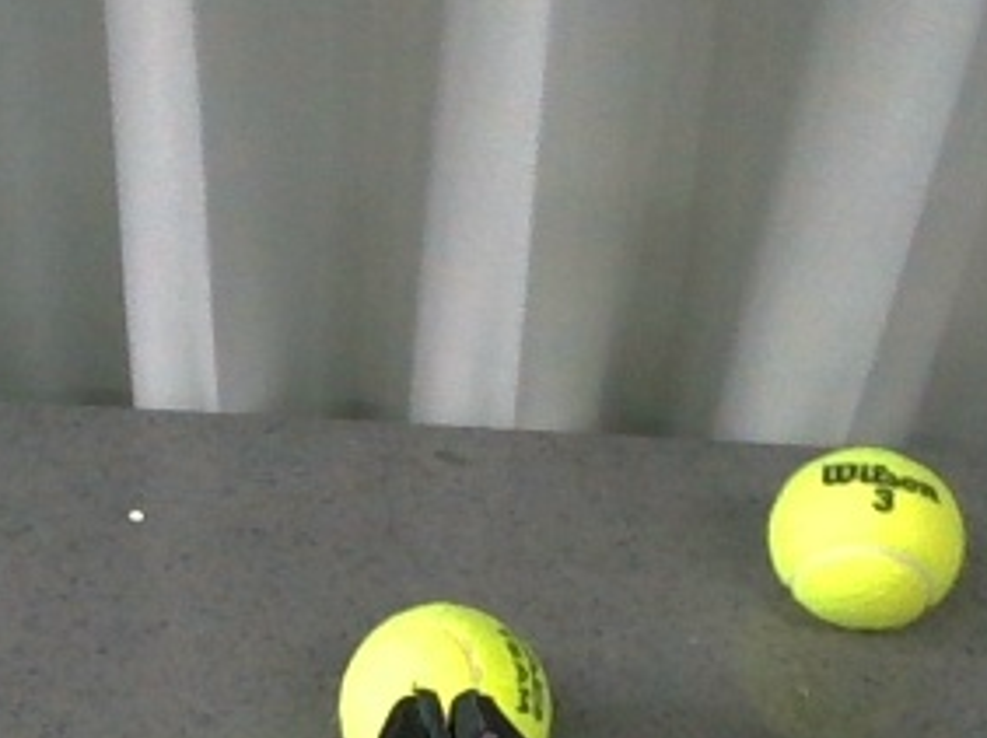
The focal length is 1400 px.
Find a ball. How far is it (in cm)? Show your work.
Pixel: (869, 536)
Opposite edges: (768, 538), (964, 538)
Size in pixels = 964 - 768 = 196 px
Actual size ≈ 6.9 cm
Distance = focal length × actual size / size in pixels = 1400 × 6.9 / 196 = 49.3 cm
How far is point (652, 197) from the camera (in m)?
0.582
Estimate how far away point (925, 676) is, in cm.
52.1
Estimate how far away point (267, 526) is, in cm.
58.6
